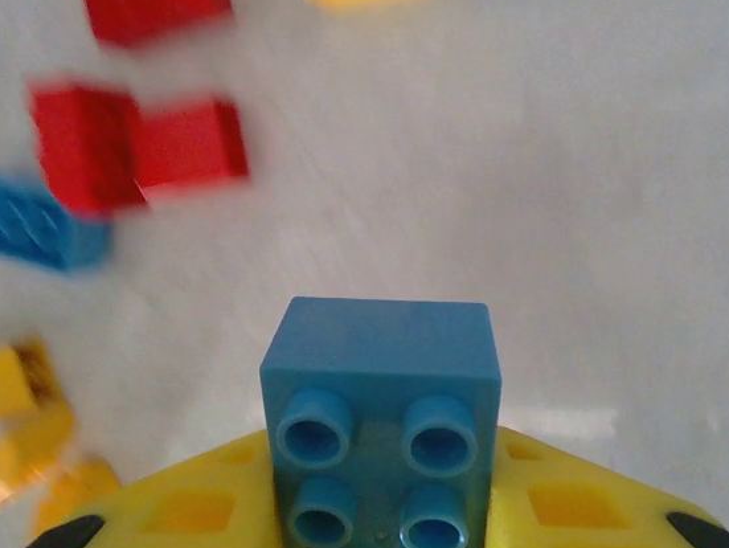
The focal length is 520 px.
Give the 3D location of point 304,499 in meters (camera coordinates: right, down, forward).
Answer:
(-0.008, 0.031, 0.073)

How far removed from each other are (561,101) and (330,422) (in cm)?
13.9

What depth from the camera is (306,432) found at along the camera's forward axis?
0.238 feet

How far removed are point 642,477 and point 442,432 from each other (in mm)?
147

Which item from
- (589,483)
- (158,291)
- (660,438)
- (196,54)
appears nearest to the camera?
(589,483)

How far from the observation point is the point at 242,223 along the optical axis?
0.666ft

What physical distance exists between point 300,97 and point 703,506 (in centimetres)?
19.9

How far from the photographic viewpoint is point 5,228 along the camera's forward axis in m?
0.210

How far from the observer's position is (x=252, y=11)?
18.6cm

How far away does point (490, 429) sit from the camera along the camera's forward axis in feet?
0.225

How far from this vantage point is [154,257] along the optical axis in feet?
0.713

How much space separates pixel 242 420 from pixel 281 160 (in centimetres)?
10.9

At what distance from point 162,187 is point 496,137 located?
12.1 cm

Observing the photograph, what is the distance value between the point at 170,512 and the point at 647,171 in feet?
0.524

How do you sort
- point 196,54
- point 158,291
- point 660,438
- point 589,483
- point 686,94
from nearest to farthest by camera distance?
point 589,483 < point 686,94 < point 660,438 < point 196,54 < point 158,291

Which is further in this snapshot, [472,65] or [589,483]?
[472,65]

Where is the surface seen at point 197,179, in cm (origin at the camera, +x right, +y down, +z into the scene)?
(-6.0, -3.4, 18.7)

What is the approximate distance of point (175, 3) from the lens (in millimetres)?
172

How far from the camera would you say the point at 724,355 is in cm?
16.4

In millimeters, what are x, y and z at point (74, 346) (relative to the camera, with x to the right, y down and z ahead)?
(-132, 33, 238)

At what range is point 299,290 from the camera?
0.202 metres

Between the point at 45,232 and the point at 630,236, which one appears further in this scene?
the point at 45,232

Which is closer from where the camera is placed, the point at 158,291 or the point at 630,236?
the point at 630,236
